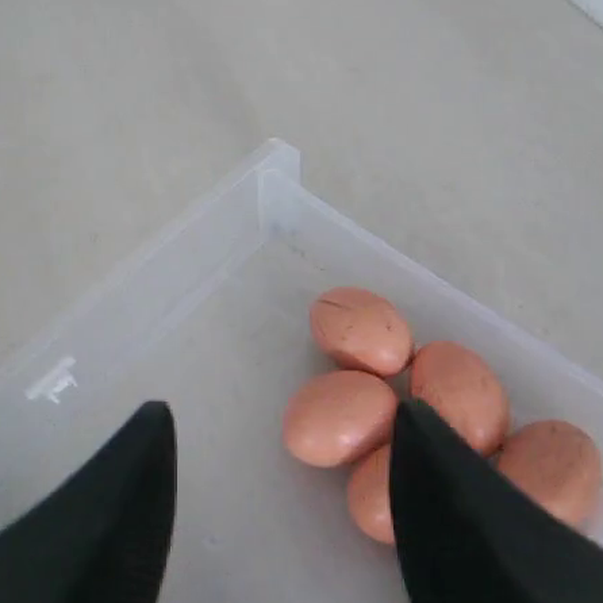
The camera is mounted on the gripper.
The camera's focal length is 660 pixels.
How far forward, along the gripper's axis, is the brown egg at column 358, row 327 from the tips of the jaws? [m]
Something like 0.204 m.
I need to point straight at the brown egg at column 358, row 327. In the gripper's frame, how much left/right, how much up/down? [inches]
The gripper should go 1.6 in right and 2.9 in down.
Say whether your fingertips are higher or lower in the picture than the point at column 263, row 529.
In the picture, the fingertips appear higher than the point at column 263, row 529.
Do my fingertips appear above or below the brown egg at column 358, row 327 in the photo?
In the photo, the fingertips are below the brown egg at column 358, row 327.
